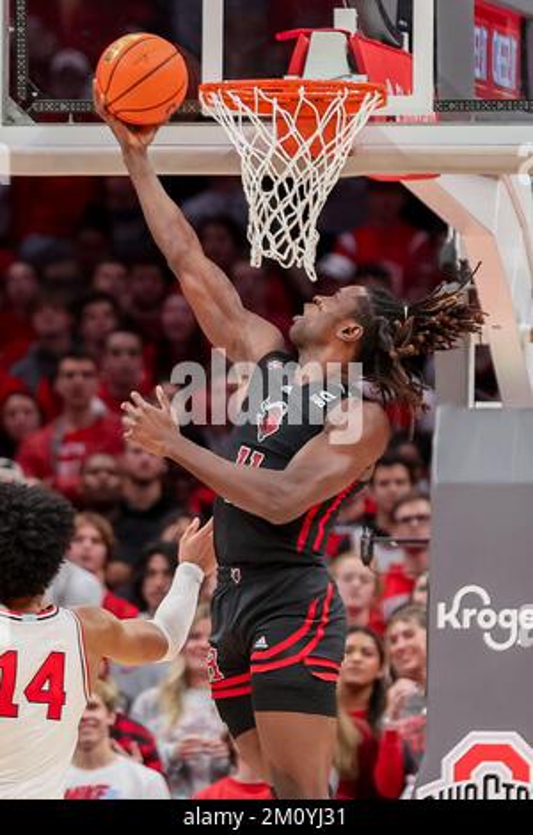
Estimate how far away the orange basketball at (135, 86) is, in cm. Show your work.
Endpoints: (141, 33), (141, 128)
True size ≈ 26.2 cm
Apparent size = 128 - 33 = 95 px
Focal length ≈ 4100 px
Depth = focal length * true size / apparent size = 4100 * 26.2 / 95 = 1130.7 cm
